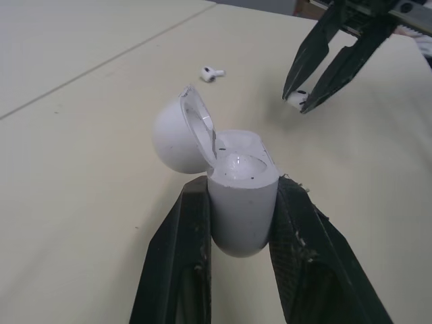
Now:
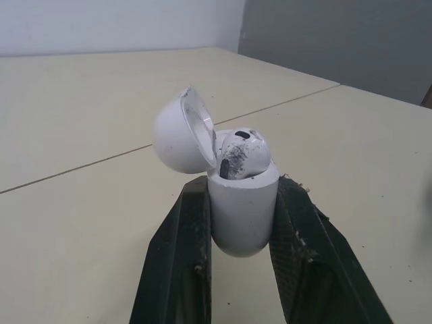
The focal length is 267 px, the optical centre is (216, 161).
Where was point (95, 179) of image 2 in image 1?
out of view
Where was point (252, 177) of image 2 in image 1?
moved
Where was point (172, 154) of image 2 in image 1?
moved
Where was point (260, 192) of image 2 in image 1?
moved
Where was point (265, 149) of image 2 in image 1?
moved
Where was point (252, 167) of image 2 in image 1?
moved
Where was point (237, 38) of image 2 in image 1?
out of view
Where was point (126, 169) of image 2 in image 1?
out of view
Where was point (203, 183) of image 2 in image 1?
on the gripper
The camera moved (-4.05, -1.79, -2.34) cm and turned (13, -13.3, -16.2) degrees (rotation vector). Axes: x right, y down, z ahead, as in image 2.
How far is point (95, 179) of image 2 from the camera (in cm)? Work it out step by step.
In image 1: out of view, so can't triangulate
Estimated depth ≈ 20.2 cm
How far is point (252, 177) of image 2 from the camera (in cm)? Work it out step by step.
In image 1: it moved, so can't triangulate
Estimated depth ≈ 7.1 cm
